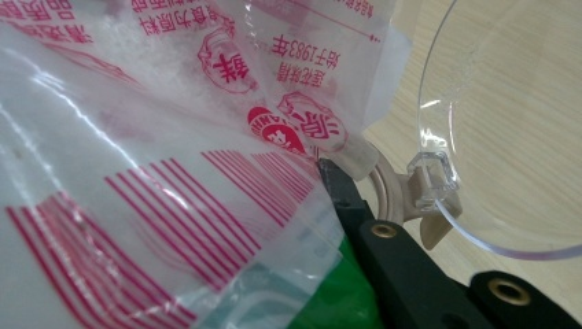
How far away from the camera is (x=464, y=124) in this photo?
0.248 metres

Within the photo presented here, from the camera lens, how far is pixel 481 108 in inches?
10.02

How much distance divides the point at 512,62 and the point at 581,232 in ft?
0.540

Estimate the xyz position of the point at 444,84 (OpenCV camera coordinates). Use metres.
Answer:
(0.141, -0.074, 0.273)

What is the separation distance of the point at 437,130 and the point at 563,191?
94mm

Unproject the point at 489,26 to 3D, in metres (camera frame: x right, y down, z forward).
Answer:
(0.206, -0.143, 0.307)

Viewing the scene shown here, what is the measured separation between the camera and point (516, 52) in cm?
28.4

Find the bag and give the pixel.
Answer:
[157, 156]

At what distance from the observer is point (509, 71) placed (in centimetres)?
27.3

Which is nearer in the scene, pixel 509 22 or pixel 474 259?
pixel 474 259

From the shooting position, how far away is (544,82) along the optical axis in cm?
26.3

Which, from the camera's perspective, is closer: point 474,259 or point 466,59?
point 474,259

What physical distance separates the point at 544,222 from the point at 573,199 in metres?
0.030

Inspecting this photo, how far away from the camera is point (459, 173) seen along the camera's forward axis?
225 mm

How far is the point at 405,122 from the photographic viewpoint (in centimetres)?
25.4

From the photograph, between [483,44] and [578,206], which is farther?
[483,44]

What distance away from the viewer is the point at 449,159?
0.759 ft

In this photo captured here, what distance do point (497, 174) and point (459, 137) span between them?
0.040m
